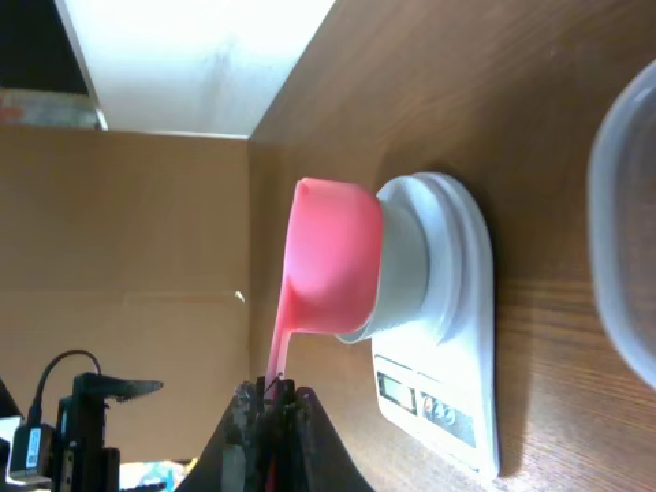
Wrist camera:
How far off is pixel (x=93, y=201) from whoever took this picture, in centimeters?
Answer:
103.1 centimeters
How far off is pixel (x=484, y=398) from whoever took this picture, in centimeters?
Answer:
30.7 centimeters
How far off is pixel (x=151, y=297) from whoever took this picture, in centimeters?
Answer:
105.4 centimeters
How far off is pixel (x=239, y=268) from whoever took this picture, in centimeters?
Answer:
113.8 centimeters
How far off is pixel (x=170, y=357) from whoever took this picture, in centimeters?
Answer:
106.1 centimeters
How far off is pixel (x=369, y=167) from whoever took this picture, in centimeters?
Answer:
50.9 centimeters
